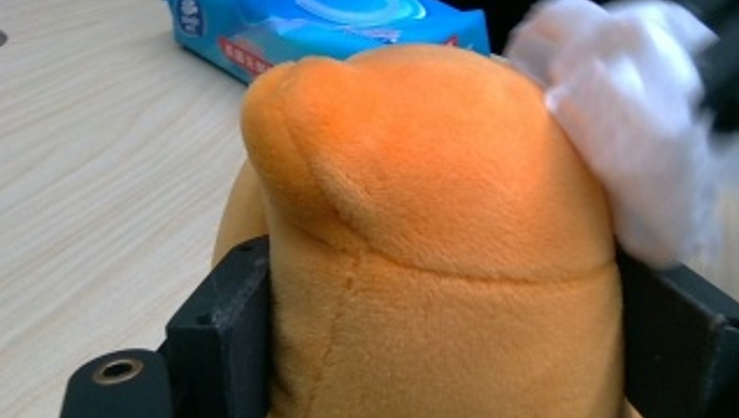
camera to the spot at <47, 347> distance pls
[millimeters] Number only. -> 185
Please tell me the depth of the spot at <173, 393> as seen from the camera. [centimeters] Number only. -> 6.7
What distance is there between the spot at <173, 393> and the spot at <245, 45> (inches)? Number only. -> 11.1
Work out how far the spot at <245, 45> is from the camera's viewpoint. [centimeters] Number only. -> 31.6
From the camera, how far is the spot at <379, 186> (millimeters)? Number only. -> 71
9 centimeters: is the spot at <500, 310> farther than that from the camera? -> No
